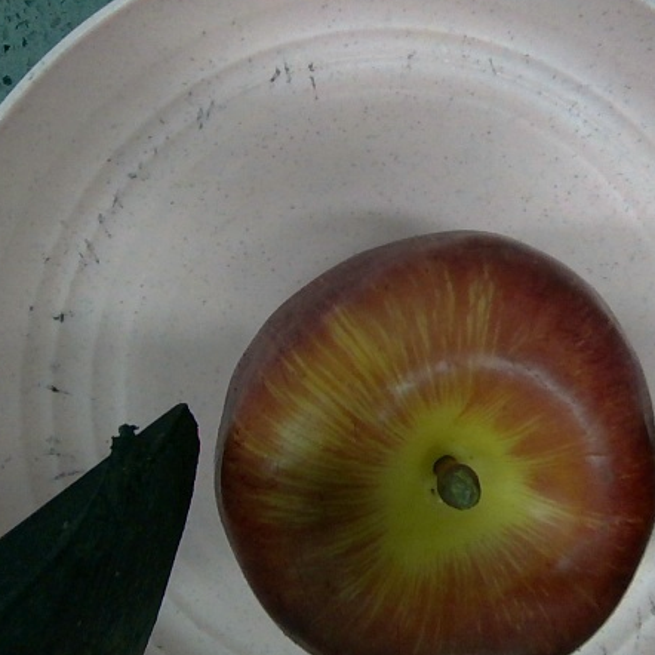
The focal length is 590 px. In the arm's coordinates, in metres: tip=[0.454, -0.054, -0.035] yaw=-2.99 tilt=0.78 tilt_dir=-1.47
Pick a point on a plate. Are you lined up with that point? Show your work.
Plate: pixel (354, 117)
Spot straight below the gripper: (442, 426)
Offset right in the image ≈ -0.017 m
Offset up in the image ≈ 0.083 m
Image right, in the arm's axes = (cos(yaw), sin(yaw)) = (cos(-2.99), sin(-2.99)) = (-0.989, -0.151)
Image up, in the arm's axes = (-sin(yaw), cos(yaw)) = (0.151, -0.989)
Move = offset right × image right + offset up × image up = -0.017 × (-0.989, -0.151) + 0.083 × (0.151, -0.989) = (0.029, -0.080) m
New position = tip + move = (0.454, -0.054) + (0.029, -0.080) = (0.483, -0.134) m
Distance to move = √(0.029² + (-0.080)²) = 0.085 m
Lined up (within 0.02 m)? 0.085 ≥ 0.02, so no
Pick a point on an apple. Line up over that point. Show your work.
Apple: pixel (437, 458)
Spot straight below the gripper: (442, 426)
Offset right in the image ≈ -0.003 m
Offset up in the image ≈ -0.007 m
Image right, in the arm's axes = (cos(yaw), sin(yaw)) = (cos(-2.99), sin(-2.99)) = (-0.989, -0.151)
Image up, in the arm's axes = (-sin(yaw), cos(yaw)) = (0.151, -0.989)
Move = offset right × image right + offset up × image up = -0.003 × (-0.989, -0.151) + (-0.007) × (0.151, -0.989) = (0.002, 0.007) m
New position = tip + move = (0.454, -0.054) + (0.002, 0.007) = (0.456, -0.047) m
Distance to move = √(0.002² + 0.007²) = 0.007 m
Lined up before moving (within 0.02 m)? 0.007 < 0.02, so yes
